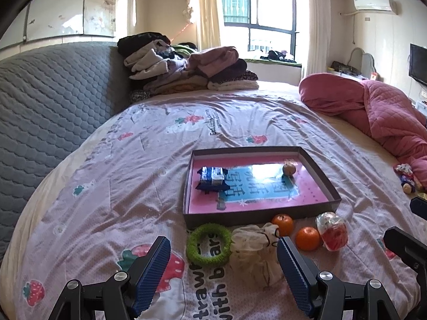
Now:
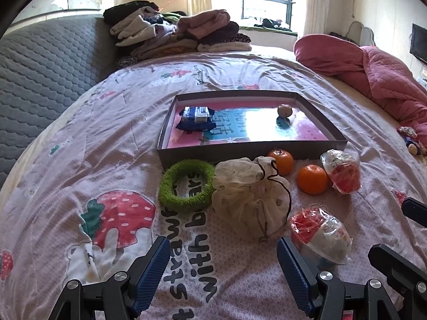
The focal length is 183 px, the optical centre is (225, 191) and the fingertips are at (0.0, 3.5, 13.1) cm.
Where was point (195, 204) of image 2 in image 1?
[216, 263]
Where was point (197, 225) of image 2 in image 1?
[217, 277]
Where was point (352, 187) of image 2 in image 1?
[339, 245]
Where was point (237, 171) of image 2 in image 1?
[249, 238]
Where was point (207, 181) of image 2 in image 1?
[225, 244]
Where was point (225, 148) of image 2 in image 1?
[239, 214]
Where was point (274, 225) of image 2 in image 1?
[275, 278]
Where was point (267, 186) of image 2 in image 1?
[271, 249]
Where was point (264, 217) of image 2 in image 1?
[267, 273]
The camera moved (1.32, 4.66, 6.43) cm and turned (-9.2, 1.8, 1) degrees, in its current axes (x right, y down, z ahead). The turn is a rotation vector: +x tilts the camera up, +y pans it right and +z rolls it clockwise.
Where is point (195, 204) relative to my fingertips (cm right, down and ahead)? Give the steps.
Match in image 1: (216, 263)
Lens distortion: too large to triangulate
Depth by eye: about 19.1 cm
Right of the camera = (x - centre x) * depth / focal length = (195 - 225) * 19.1 / 183 = -3.1 cm
Down from the camera = (y - centre y) * depth / focal length = (204 - 191) * 19.1 / 183 = 1.4 cm
From the fingertips = (right, down, depth) - fingertips = (-3.1, 1.4, 19.1) - (0.0, 3.5, 13.1) = (-3.1, -2.1, 6.0) cm
Between the fingers? no
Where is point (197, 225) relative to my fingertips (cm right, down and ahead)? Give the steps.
Match in image 1: (217, 277)
Lens distortion: too large to triangulate
Depth by eye: about 19.2 cm
Right of the camera = (x - centre x) * depth / focal length = (197 - 225) * 19.2 / 183 = -2.9 cm
Down from the camera = (y - centre y) * depth / focal length = (225 - 191) * 19.2 / 183 = 3.6 cm
From the fingertips = (right, down, depth) - fingertips = (-2.9, 3.6, 19.2) - (0.0, 3.5, 13.1) = (-2.9, 0.1, 6.1) cm
Between the fingers? no
